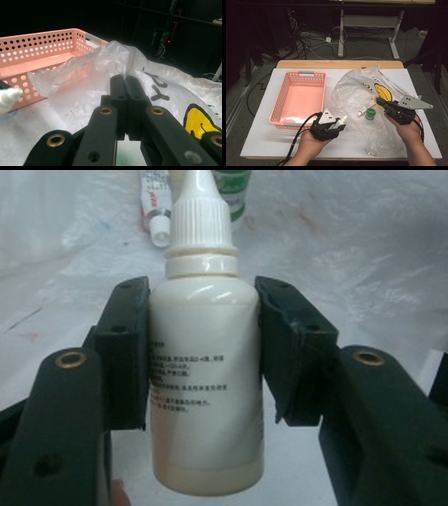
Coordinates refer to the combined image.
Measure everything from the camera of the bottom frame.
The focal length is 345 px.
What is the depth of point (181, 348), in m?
0.081
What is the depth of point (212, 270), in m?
0.083
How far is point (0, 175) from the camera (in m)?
0.253
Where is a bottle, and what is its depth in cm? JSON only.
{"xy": [204, 376], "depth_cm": 8.0}
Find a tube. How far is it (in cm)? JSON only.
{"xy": [154, 186], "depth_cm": 24.3}
